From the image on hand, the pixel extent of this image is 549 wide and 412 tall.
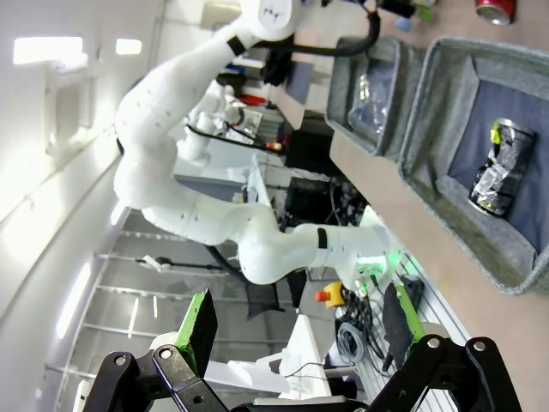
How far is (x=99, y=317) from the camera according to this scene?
102.96 inches

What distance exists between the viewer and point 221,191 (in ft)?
15.356

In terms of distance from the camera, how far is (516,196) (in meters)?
0.293

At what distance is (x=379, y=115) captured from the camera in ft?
2.059

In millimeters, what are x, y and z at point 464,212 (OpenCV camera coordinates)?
(264, -1, 380)

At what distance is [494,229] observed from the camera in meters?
0.324

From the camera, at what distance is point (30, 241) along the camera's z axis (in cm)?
179.8

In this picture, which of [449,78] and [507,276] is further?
[449,78]

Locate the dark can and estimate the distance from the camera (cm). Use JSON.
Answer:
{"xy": [497, 176], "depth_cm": 28.7}

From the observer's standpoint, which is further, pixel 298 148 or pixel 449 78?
pixel 298 148

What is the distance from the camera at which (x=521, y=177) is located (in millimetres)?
279

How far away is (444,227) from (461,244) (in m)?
0.033

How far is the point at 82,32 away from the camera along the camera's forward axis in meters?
2.111

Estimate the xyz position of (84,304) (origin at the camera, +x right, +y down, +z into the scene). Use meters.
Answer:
(-1.839, 0.885, 2.614)

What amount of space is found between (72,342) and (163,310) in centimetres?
98.9

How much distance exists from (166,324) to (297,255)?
2.534 m

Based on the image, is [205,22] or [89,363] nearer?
[89,363]

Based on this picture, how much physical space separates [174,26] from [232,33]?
4.386m
